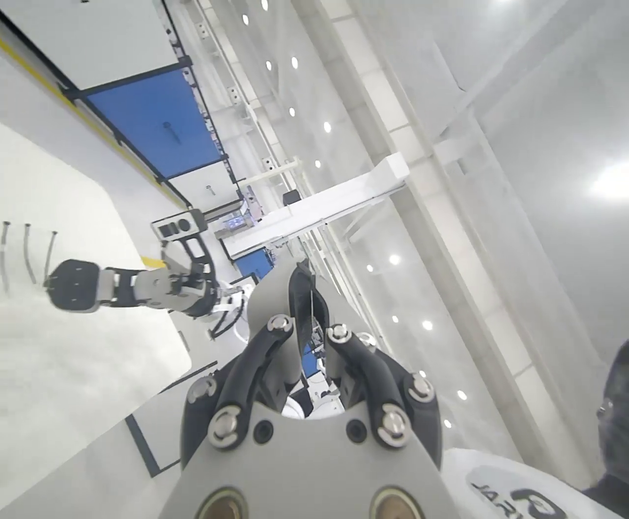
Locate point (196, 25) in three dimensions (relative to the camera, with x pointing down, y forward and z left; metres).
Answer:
(-4.467, 4.122, 2.101)

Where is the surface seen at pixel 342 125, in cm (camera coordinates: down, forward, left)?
(-242.8, 381.8, -59.6)

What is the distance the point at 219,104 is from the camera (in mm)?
4331

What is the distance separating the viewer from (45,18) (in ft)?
3.701

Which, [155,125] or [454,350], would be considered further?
[454,350]

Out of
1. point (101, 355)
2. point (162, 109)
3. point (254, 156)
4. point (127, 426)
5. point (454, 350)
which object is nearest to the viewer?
point (101, 355)

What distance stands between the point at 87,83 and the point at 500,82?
3.664 metres

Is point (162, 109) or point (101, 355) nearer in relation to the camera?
point (101, 355)

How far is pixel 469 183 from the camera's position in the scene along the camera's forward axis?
9.771 feet

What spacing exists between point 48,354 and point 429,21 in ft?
14.009

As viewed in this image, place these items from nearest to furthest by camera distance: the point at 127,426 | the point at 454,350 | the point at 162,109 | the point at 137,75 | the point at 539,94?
the point at 127,426
the point at 137,75
the point at 162,109
the point at 539,94
the point at 454,350

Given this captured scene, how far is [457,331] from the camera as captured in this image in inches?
139.37

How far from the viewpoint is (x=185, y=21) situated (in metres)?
4.047

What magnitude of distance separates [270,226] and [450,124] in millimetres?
2799

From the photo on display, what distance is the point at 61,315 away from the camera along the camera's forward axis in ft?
1.123

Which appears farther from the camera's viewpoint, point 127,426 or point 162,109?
point 162,109

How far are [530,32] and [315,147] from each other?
3.237 metres

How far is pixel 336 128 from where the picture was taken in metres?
3.944

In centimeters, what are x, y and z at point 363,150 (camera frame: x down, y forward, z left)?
(-191.7, 367.7, -93.1)

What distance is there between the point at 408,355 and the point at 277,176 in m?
4.815

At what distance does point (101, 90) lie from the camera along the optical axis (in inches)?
57.20

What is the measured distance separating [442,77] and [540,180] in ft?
5.583

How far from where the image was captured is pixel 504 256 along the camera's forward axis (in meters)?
2.913
